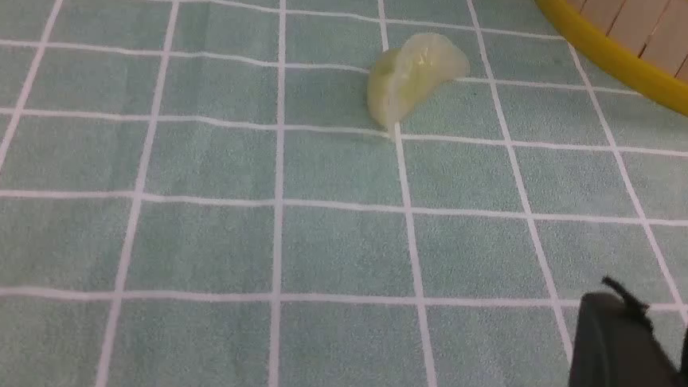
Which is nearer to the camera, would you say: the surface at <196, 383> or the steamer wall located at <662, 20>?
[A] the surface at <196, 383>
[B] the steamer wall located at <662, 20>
[A] the surface at <196, 383>
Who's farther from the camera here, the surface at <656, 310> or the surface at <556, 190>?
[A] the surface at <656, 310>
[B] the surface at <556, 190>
[B] the surface at <556, 190>
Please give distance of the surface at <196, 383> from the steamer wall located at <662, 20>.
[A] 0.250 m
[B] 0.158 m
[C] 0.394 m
[A] 0.250 m
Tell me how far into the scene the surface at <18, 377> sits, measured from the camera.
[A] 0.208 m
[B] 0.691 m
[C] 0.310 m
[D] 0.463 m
[A] 0.208 m
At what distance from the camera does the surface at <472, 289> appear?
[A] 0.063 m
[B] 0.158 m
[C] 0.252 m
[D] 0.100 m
[C] 0.252 m
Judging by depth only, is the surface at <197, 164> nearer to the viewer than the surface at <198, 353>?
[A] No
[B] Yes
[A] No
